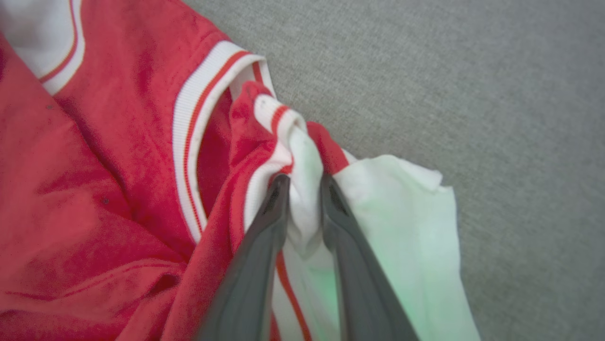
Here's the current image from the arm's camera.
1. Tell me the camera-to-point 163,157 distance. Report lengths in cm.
Point 163,157 sits about 10.3 centimetres away.
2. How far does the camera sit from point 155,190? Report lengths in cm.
Estimated at 10.1 centimetres.
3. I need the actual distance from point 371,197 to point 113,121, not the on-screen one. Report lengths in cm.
Straight line: 12.2 centimetres.
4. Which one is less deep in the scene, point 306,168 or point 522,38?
Point 306,168 is closer.
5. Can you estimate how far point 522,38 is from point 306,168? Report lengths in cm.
14.8 centimetres or so.
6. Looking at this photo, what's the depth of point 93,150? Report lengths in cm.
It's roughly 10.4 centimetres from the lens.
